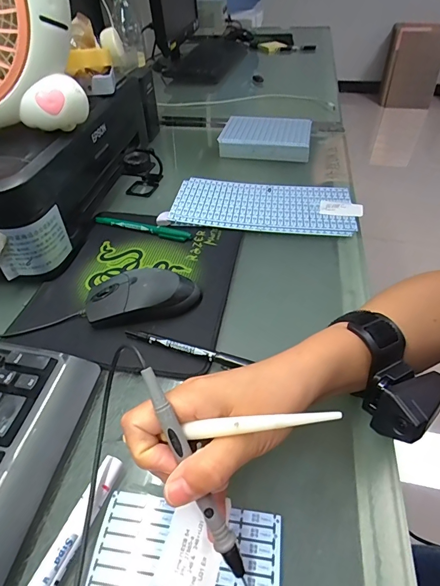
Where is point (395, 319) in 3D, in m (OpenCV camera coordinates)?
(0.137, 0.021, 0.288)

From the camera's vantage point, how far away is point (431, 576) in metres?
0.401

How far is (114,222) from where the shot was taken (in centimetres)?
49.4

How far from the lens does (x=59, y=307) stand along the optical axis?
385 mm

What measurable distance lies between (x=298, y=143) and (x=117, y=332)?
1.463 feet

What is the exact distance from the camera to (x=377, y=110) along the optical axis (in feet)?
7.514

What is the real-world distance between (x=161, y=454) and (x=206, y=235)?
0.316 m

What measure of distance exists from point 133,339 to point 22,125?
0.911ft

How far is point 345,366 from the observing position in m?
0.255

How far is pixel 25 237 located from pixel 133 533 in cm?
29.0

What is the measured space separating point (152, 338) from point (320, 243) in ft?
0.814

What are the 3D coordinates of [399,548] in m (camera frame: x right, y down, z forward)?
(0.114, 0.163, 0.235)

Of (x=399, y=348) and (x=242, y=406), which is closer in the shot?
(x=242, y=406)

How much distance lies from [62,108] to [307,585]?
0.463 meters

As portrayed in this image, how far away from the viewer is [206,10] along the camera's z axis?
4.265 feet

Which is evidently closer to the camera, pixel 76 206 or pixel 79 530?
pixel 79 530

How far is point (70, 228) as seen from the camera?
44.0cm

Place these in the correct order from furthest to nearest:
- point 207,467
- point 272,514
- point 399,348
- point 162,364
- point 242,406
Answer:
point 162,364 → point 399,348 → point 272,514 → point 242,406 → point 207,467

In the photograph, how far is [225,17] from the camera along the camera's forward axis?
1.400 meters

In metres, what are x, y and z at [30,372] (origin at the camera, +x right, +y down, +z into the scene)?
(-0.152, 0.064, 0.296)

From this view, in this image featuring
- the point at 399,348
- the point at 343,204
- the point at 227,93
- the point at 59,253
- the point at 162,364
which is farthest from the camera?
the point at 227,93

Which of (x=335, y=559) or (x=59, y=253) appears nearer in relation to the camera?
(x=335, y=559)

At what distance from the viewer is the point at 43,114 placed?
39.3 centimetres
